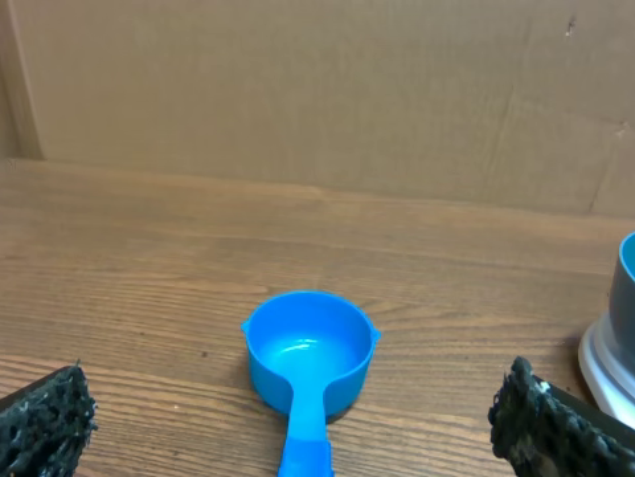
Depth-wise, along the approach, the scoop at pixel column 311, row 335 lies in front of the fingers by 8 inches.
